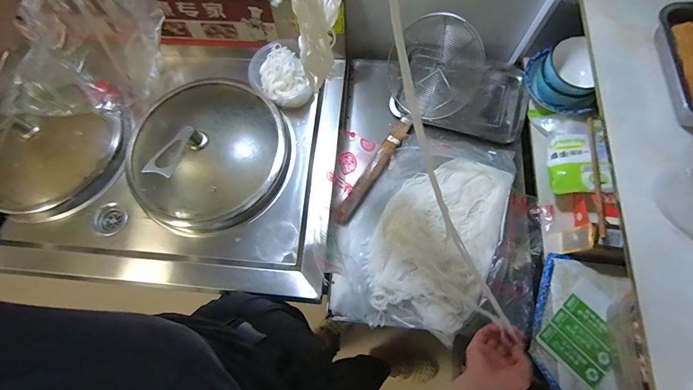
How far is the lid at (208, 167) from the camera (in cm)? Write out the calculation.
Edges: (128, 156), (292, 156)
Real size: about 32.2 cm
Size in the image = 292 - 128 = 164 px
Focal length: about 330 px
Depth = focal length * real size / size in the image = 330 * 32.2 / 164 = 64.8 cm
